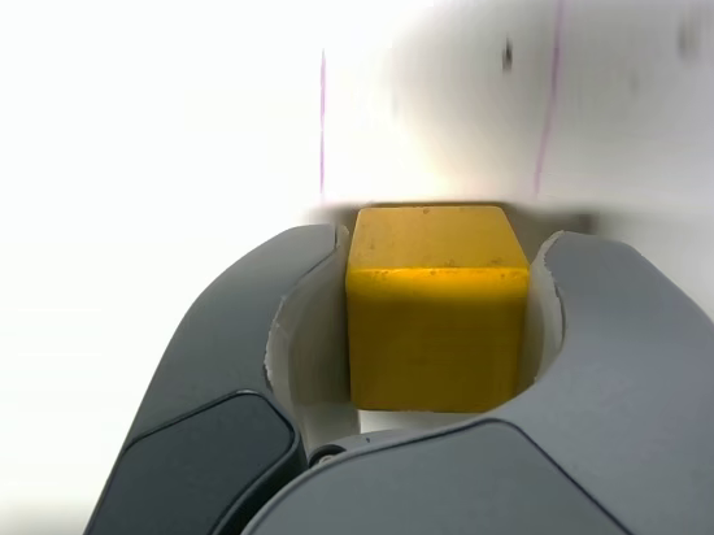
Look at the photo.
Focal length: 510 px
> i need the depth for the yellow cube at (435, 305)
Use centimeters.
approximately 10.8 cm
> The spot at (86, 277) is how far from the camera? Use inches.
approximately 7.1 in
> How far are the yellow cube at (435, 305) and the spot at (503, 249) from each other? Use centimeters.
approximately 2.1 cm
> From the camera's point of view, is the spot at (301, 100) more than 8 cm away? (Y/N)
Y
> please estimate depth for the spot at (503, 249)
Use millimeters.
approximately 115 mm
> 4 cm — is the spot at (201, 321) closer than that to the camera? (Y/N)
N
